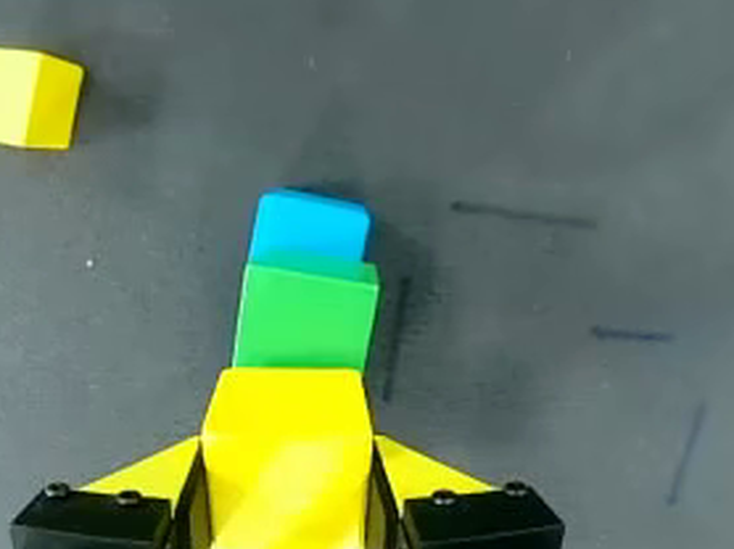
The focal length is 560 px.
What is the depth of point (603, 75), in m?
0.163
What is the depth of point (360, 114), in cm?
17.4
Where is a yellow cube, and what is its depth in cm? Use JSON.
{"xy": [22, 91], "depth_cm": 15.5}
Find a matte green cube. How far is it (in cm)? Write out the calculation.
Position in the image: (304, 312)
Opposite edges: (242, 309), (374, 312)
Apparent span = sqrt((374 - 242)^2 + (312 - 309)^2) = 132 px
Physical span ≈ 3.0 cm
Distance = focal length * physical span / apparent span = 560 * 3.0 / 132 = 12.7 cm
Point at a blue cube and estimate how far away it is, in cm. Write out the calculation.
Position in the image: (294, 220)
Opposite edges: (254, 225), (368, 225)
Apparent span = 368 - 254 = 114 px
Physical span ≈ 3.1 cm
Distance = focal length * physical span / apparent span = 560 * 3.1 / 114 = 15.2 cm
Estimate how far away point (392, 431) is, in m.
0.187
